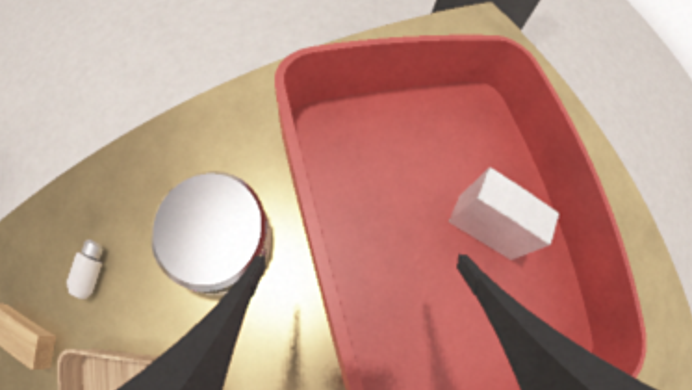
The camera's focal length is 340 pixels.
What advance is still needed to bring the fingertips level with the plug at 84,270? Roughly is fine.
=> It's 5 cm.
Side of the can with respect to the end effector: left or right?
=> Going by the photo, left.
Gripper-frame vertical error to the plug at 84,270? Roughly is fine.
=> I'd say 4 cm down.
